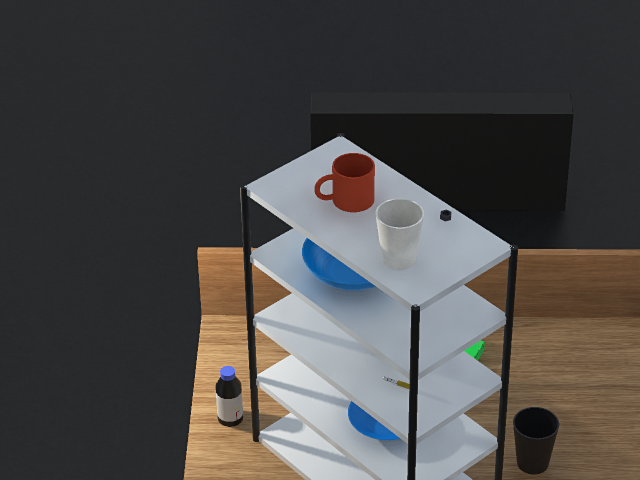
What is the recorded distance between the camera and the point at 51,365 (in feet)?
16.90

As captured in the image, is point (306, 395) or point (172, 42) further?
point (172, 42)

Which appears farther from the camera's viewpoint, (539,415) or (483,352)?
(483,352)

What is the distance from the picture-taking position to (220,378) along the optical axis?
12.263 ft

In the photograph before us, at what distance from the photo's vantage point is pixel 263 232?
5.60 m

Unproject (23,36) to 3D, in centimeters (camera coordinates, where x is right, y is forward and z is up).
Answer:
(-103.7, 646.7, 71.2)

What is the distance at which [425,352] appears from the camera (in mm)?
3235

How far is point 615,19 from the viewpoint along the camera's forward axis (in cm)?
650.1

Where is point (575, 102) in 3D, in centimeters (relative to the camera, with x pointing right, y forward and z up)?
(84.4, 611.0, 45.4)

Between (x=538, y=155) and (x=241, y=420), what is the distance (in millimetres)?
2008

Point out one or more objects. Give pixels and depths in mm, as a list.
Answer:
- bottle (229, 398): 3740 mm

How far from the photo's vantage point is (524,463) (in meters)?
3.66

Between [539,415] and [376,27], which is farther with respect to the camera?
[376,27]

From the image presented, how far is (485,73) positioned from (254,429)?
277.5cm

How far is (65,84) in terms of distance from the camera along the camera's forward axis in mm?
6231

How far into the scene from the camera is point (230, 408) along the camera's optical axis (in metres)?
3.76

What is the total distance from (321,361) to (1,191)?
2.56m

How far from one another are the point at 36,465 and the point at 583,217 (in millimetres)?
1855
